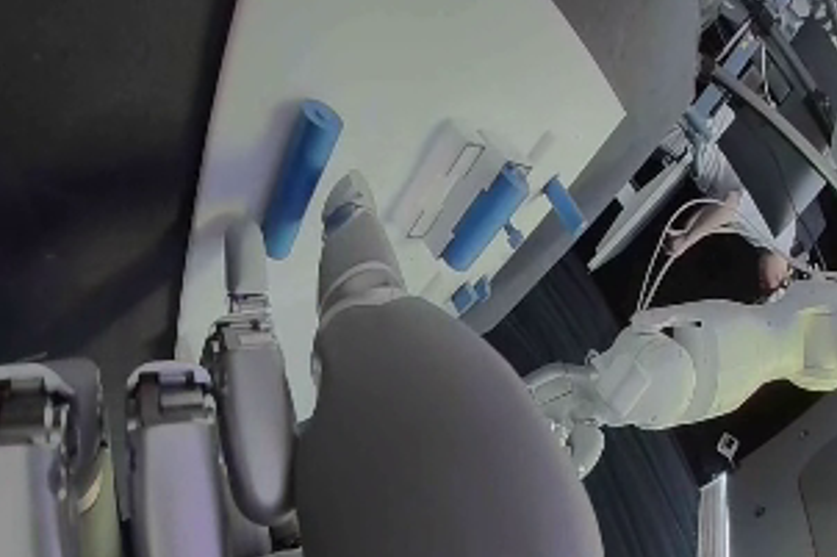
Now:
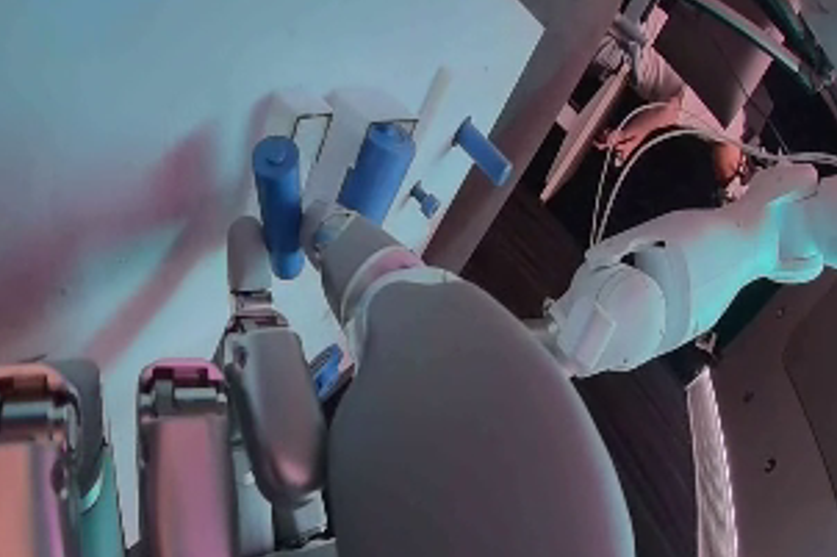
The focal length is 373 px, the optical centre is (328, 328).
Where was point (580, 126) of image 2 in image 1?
[637, 204]
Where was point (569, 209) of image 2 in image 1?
[613, 283]
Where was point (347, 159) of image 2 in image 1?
[483, 183]
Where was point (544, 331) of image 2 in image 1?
[585, 376]
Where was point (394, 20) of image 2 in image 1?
[529, 89]
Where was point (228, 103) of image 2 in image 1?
[424, 117]
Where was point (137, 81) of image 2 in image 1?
[385, 80]
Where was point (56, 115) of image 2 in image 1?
[337, 80]
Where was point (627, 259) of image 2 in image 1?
[667, 330]
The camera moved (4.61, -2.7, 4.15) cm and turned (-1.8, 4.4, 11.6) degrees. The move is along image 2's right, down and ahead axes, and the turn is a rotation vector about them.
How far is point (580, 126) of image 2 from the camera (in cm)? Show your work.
In image 1: (637, 204)
Lens distortion: too large to triangulate
Estimated depth ≈ 125.2 cm
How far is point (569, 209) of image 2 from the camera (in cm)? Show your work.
In image 1: (613, 283)
Lens distortion: too large to triangulate
Estimated depth ≈ 198.4 cm
